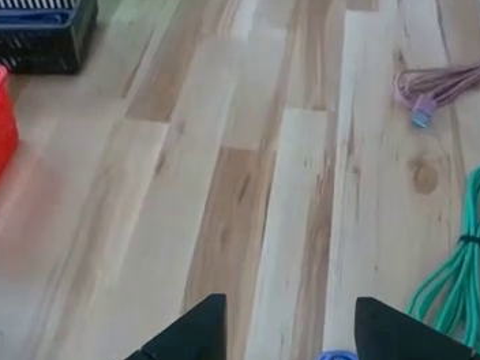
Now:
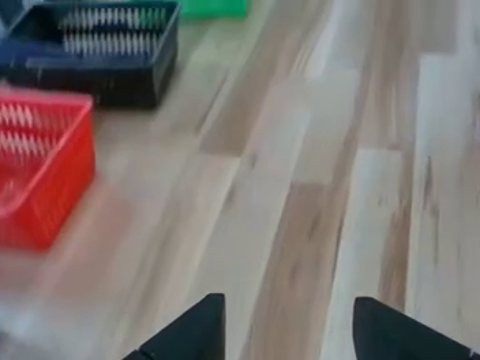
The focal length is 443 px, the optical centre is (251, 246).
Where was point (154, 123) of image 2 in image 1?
[78, 87]
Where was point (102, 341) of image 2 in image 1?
[40, 316]
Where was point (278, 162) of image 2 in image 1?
[207, 127]
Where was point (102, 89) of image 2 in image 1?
[18, 52]
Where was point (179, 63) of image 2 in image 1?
[100, 20]
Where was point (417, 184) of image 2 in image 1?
[341, 145]
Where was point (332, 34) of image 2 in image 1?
out of view
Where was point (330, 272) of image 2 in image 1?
[259, 234]
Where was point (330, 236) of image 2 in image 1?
[259, 199]
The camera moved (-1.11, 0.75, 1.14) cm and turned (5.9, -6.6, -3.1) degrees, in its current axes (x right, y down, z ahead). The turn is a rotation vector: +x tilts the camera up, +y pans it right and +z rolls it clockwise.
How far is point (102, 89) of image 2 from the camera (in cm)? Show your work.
In image 1: (18, 52)
Lens distortion: small
Without the rotation = (18, 52) rotated by (-5.9, 6.6, 3.1) degrees = (96, 102)
Shift in y = 102 - 89 = 13 px
Pixels from centre = 102 - 246 = -144 px
Depth = (focal length · move down - pixels from centre · move ahead) / shift = (443 · 0.75 - (-144) · 1.14) / 13 = (332.25 - (-164.16)) / 13 = 496.41 / 13 = 38.2 cm
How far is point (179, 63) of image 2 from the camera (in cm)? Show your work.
In image 1: (100, 20)
Lens distortion: small
Without the rotation = (100, 20) rotated by (-5.9, 6.6, 3.1) degrees = (171, 75)
Shift in y = 75 - 63 = 12 px
Pixels from centre = 75 - 246 = -171 px
Depth = (focal length · move down - pixels from centre · move ahead) / shift = (443 · 0.75 - (-171) · 1.14) / 12 = (332.25 - (-194.94)) / 12 = 527.19 / 12 = 43.9 cm
